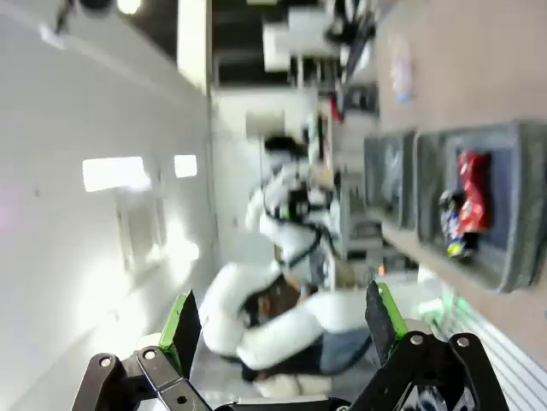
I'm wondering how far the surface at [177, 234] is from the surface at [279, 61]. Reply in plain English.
The surface at [279, 61] and the surface at [177, 234] are 3.09 m apart.
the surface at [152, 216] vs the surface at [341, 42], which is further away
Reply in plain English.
Checking the surface at [152, 216] against the surface at [341, 42], the farther from the camera turns out to be the surface at [152, 216].
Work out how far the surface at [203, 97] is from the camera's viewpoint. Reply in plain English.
The camera sees the surface at [203, 97] at a depth of 5.45 m.
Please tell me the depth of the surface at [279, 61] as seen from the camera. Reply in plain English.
Judging by eye, the surface at [279, 61] is 4.61 m from the camera.
